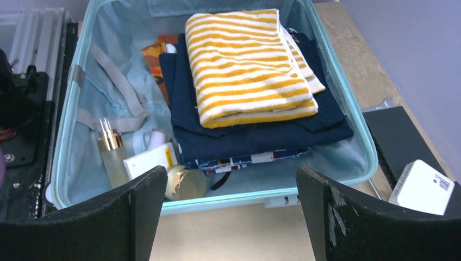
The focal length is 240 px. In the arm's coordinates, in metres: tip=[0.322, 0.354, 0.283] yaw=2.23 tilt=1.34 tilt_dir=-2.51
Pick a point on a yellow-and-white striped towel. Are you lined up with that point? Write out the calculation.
Yellow-and-white striped towel: pixel (253, 89)
Spot straight below the gripper: (217, 233)
Offset right in the picture ~ 0.039 m
Offset up in the picture ~ 0.165 m
Picture right, in the arm's axes = (cos(yaw), sin(yaw)) = (cos(2.23), sin(2.23)) = (-0.612, 0.790)
Picture up, in the arm's axes = (-sin(yaw), cos(yaw)) = (-0.790, -0.612)
Move = offset right * picture right + offset up * picture up = 0.039 * (-0.612, 0.790) + 0.165 * (-0.790, -0.612) = (-0.154, -0.070) m
Target = tip + move = (0.322, 0.354) + (-0.154, -0.070) = (0.168, 0.284) m
Length of the move = sqrt((-0.154)**2 + (-0.070)**2) = 0.169 m
Lined up (within 0.02 m)? 0.169 >= 0.02, so no
